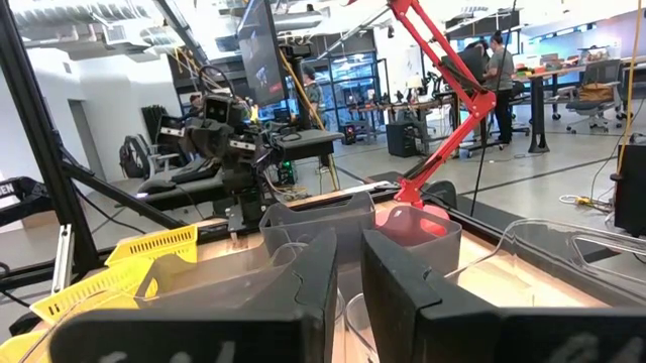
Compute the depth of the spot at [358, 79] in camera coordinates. 5.162 meters.
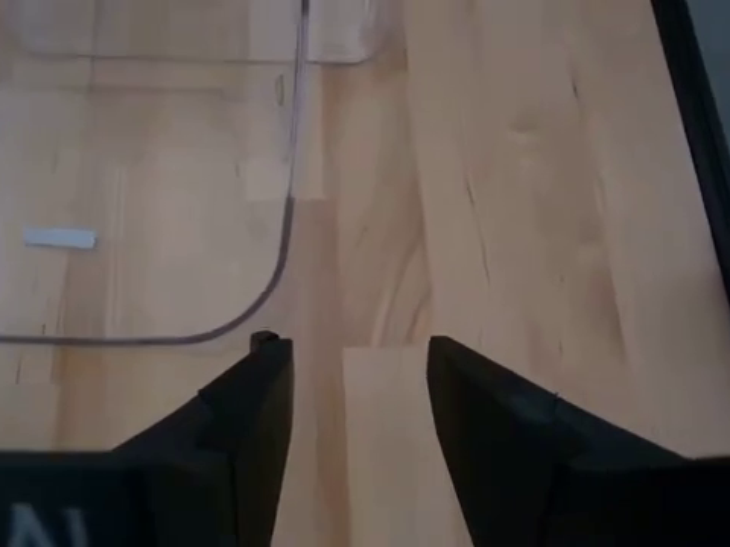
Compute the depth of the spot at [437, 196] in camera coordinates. 0.268 meters.
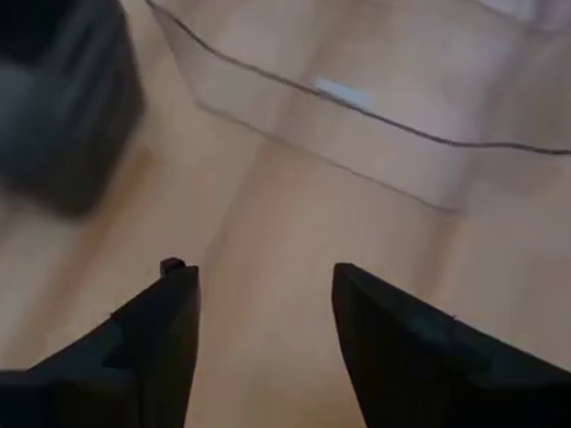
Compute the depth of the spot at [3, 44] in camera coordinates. 0.332 meters.
